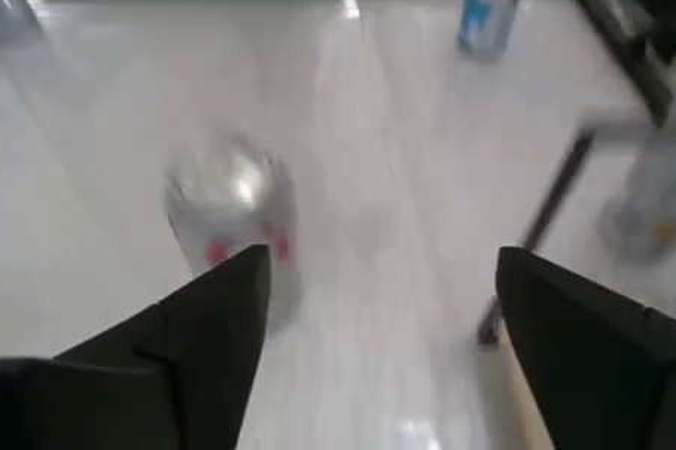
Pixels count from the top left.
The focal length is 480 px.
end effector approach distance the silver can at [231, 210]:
10.6 cm
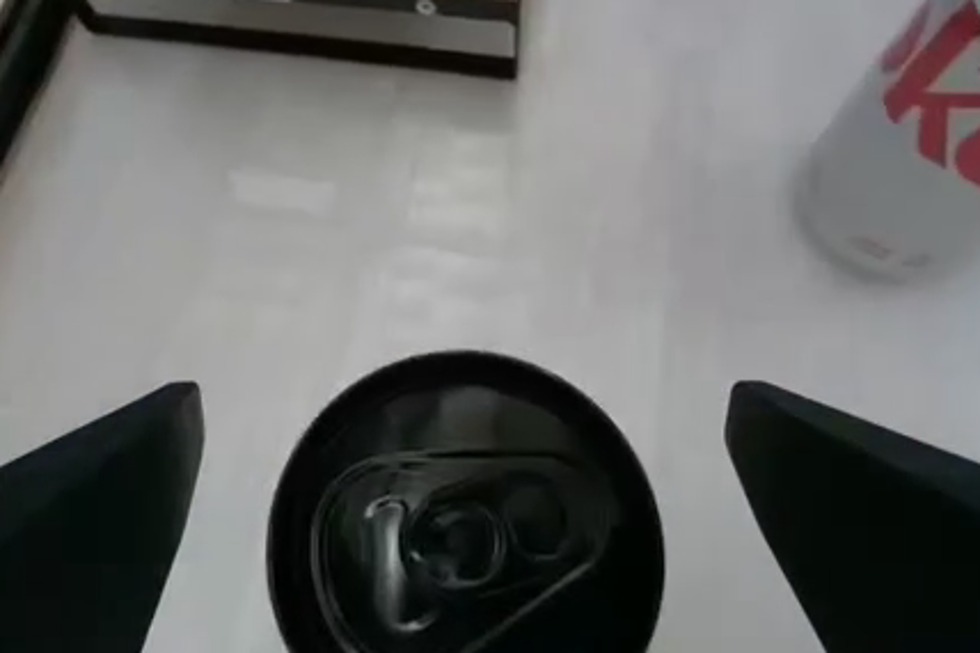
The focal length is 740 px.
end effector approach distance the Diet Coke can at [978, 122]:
9.7 cm
